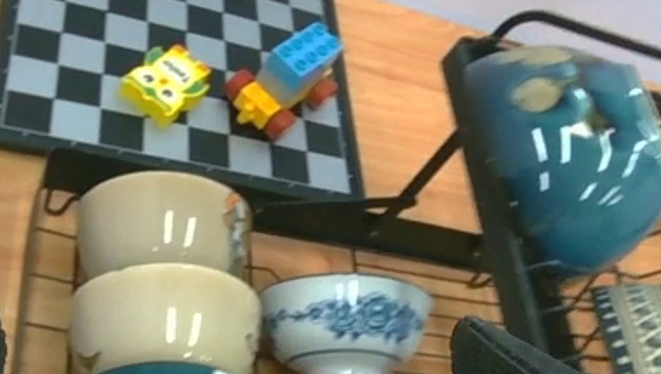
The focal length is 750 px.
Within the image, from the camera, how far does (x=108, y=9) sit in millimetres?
636

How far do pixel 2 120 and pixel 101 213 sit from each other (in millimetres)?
149

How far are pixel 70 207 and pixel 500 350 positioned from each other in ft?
1.489

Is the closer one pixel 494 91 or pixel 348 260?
pixel 494 91

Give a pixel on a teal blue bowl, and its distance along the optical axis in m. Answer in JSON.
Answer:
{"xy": [564, 159], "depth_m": 0.336}

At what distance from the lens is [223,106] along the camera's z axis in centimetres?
63.4

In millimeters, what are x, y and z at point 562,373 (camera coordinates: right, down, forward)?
(34, 28, 114)

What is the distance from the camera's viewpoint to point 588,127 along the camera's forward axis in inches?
13.33

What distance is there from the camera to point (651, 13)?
93.9cm

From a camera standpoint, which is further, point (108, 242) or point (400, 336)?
point (400, 336)

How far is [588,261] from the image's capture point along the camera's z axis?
1.164 ft

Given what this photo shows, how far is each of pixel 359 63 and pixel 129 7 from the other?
0.246 meters

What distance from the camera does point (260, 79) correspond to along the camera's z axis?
0.621m

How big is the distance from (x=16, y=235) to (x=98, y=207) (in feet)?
0.340

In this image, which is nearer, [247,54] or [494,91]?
[494,91]

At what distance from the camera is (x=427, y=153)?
75.2 cm

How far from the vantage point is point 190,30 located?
66.7cm

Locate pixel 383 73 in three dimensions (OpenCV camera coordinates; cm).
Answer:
(5.1, -11.5, 79.3)
